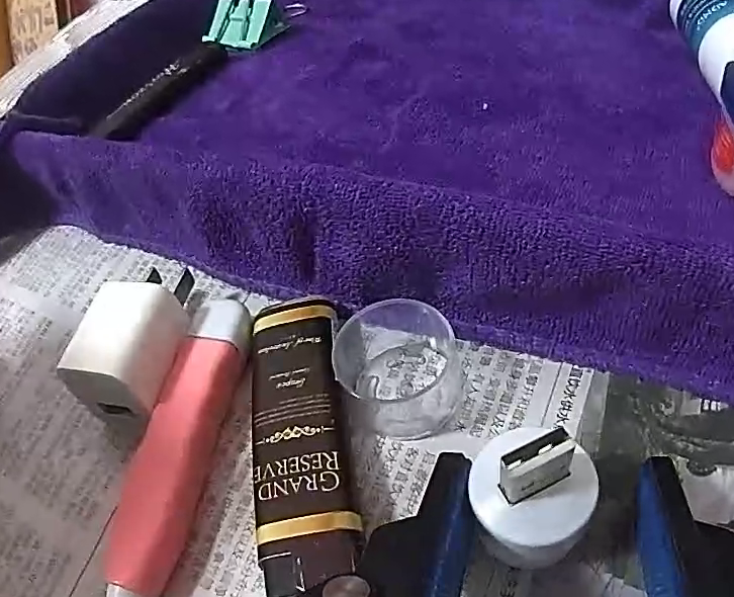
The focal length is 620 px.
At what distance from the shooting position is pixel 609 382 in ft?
0.438

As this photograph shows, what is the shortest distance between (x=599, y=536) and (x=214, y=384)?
0.093 meters

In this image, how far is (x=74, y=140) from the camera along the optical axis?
0.636 feet

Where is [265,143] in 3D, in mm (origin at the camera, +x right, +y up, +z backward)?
(-39, 56, -223)

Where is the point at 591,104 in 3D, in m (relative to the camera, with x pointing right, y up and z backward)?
(0.076, 0.069, -0.202)

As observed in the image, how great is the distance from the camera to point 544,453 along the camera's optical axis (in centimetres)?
9.9

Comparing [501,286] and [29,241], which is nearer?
[501,286]

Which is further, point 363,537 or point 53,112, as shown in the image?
point 53,112

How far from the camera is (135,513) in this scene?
126 millimetres

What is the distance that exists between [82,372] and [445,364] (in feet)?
0.293

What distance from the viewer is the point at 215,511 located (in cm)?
13.5

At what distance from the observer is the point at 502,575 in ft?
0.368

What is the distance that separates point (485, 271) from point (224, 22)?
23.1cm

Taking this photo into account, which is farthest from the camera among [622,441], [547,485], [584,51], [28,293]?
[584,51]

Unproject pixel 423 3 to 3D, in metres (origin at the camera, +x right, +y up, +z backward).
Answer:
(0.020, 0.146, -0.285)

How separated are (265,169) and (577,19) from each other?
7.05 inches

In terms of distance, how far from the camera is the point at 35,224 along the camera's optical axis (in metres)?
0.233

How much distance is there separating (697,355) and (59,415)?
0.170 m

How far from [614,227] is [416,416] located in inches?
2.35

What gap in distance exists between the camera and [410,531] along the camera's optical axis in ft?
0.288

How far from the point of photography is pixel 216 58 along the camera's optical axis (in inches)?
10.85

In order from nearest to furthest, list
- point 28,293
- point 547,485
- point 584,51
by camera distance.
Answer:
point 547,485 < point 28,293 < point 584,51

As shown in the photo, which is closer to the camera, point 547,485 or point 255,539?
point 547,485
